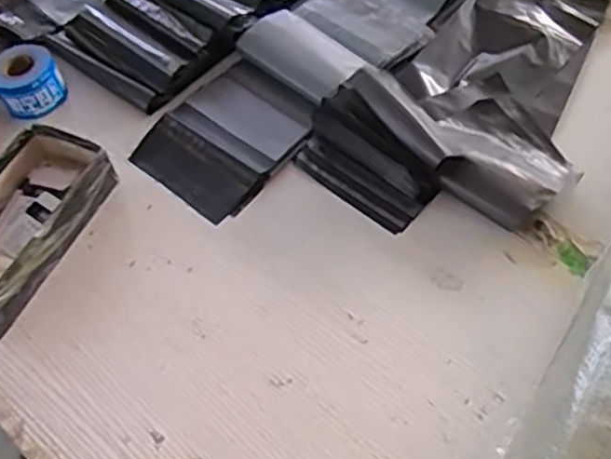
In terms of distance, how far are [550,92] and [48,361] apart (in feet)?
2.04

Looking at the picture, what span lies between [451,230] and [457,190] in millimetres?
44

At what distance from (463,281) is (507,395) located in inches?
4.60

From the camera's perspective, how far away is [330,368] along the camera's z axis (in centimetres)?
64.2

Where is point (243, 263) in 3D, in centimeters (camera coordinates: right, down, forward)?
(-6.3, 3.4, 71.2)

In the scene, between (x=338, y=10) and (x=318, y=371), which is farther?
(x=338, y=10)

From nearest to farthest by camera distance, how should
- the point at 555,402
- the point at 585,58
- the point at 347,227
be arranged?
1. the point at 555,402
2. the point at 347,227
3. the point at 585,58

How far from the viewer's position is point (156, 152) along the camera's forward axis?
2.591ft

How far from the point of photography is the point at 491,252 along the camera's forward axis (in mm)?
692

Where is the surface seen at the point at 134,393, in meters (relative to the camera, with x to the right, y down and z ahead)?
(-0.158, 0.151, 0.654)

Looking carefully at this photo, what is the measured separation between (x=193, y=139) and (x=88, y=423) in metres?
0.32

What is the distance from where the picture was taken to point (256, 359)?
652mm

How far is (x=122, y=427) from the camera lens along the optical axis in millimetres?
639

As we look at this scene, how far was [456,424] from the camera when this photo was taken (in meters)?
0.60

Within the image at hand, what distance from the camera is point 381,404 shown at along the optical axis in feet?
2.03

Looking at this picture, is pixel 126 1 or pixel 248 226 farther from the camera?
pixel 126 1

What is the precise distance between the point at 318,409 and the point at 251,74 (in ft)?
1.45

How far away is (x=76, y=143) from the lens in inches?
31.66

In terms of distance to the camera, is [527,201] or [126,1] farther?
[126,1]

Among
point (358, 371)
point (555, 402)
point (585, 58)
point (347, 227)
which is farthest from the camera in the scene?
point (585, 58)

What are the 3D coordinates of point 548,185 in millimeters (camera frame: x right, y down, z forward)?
(247, -45, 696)

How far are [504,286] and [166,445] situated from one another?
346 mm

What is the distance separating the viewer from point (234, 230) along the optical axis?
73.6cm
